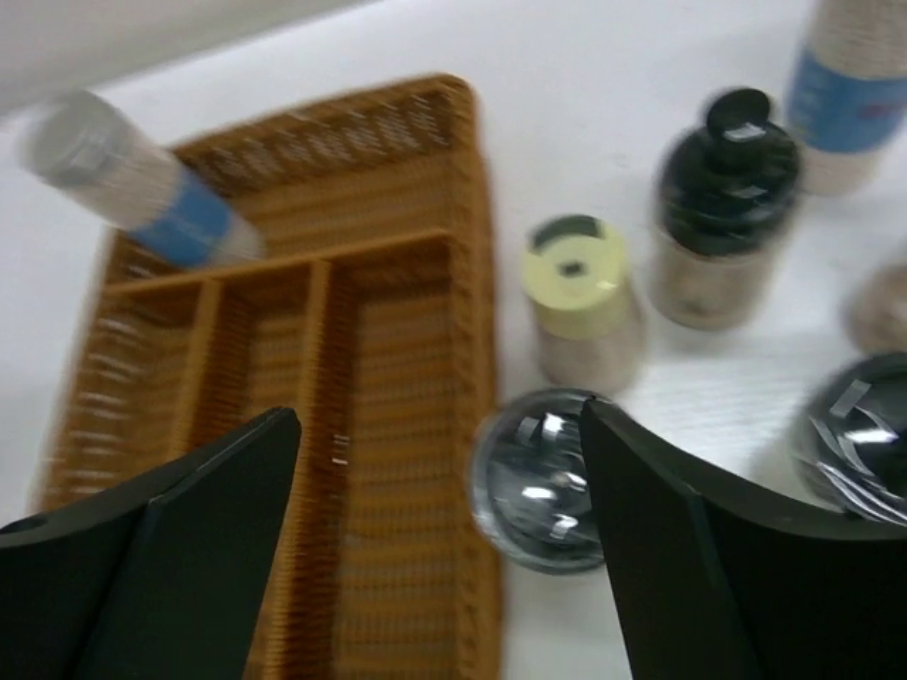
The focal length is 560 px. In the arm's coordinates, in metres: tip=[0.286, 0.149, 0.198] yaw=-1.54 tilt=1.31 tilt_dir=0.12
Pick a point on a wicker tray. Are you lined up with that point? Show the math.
Wicker tray: at (360, 329)
Going straight down, the gripper lands at: (488, 457)
Error right in the image ≈ -0.118 m
Error up in the image ≈ 0.123 m
Image right, in the arm's axes = (cos(yaw), sin(yaw)) = (cos(-1.54), sin(-1.54)) = (0.031, -1.000)
Image up, in the arm's axes = (-sin(yaw), cos(yaw)) = (1.000, 0.031)
Move = error right * image right + error up * image up = -0.118 * (0.031, -1.000) + 0.123 * (1.000, 0.031) = (0.119, 0.122) m
Target = tip + move = (0.286, 0.149) + (0.119, 0.122) = (0.405, 0.271) m
Length of the move = sqrt(0.119^2 + 0.122^2) = 0.170 m
Lined up (within 0.02 m)? 0.170 >= 0.02, so no
